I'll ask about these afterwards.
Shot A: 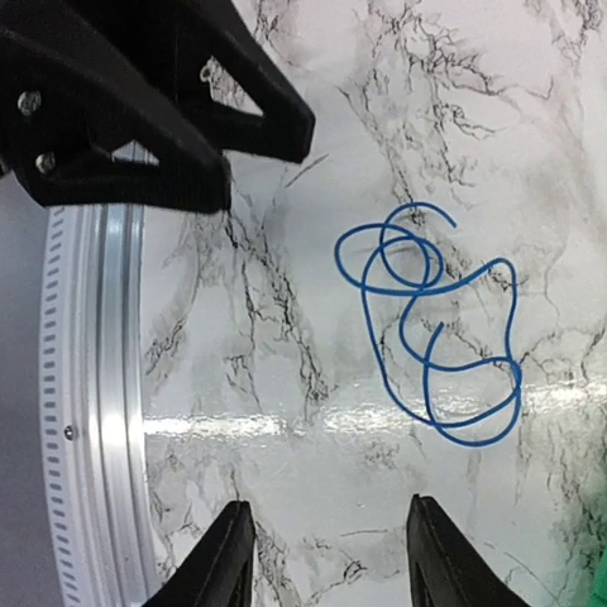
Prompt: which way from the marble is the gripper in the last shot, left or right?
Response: left

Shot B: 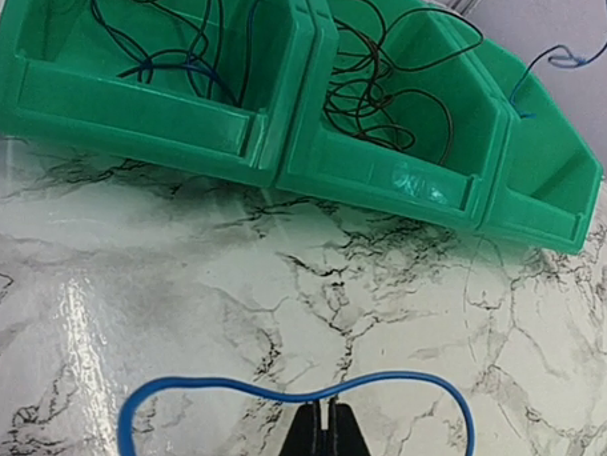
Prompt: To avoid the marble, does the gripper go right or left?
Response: right

